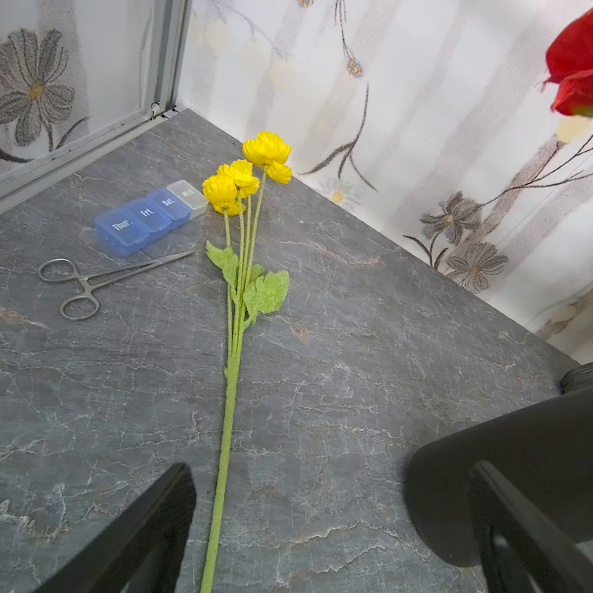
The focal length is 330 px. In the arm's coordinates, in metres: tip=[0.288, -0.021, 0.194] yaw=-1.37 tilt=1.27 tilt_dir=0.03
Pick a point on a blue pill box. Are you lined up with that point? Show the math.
Blue pill box: at (149, 213)
Where the gripper would land if lowered vertically: (186, 561)
Gap right in the picture ≈ -0.112 m
Gap up in the picture ≈ 0.248 m
Picture right, in the arm's axes = (cos(yaw), sin(yaw)) = (cos(-1.37), sin(-1.37)) = (0.199, -0.980)
Picture up, in the arm's axes = (-sin(yaw), cos(yaw)) = (0.980, 0.199)
Move = gap right × picture right + gap up × picture up = -0.112 × (0.199, -0.980) + 0.248 × (0.980, 0.199) = (0.221, 0.159) m
Target = tip + move = (0.288, -0.021) + (0.221, 0.159) = (0.509, 0.138) m
Length of the move = √(0.221² + 0.159²) = 0.272 m
Lined up (within 0.02 m)? 0.272 ≥ 0.02, so no
